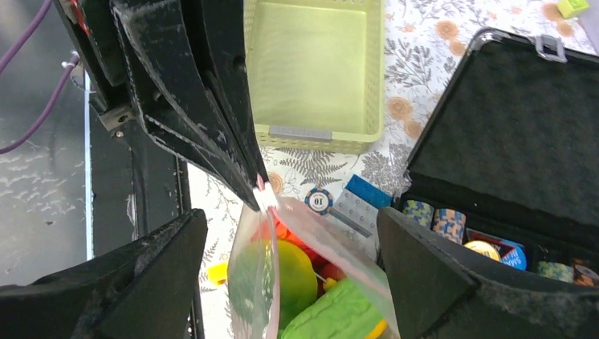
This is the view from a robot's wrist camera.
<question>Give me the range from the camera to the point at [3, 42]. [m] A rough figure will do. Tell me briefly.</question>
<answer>It's 0.56 m away.</answer>
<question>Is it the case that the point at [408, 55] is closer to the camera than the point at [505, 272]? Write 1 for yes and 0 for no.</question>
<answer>0</answer>
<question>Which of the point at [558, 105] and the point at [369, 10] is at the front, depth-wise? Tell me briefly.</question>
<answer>Should be the point at [558, 105].</answer>
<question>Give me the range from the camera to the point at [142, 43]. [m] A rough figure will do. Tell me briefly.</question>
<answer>The depth is 0.12 m.</answer>
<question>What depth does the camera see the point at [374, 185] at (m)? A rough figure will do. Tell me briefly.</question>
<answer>Looks like 0.51 m.</answer>
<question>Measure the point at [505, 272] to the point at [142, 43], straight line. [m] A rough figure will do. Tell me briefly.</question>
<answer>They're about 0.13 m apart.</answer>
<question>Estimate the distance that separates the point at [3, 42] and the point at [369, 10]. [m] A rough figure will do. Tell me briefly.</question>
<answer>0.61 m or so.</answer>
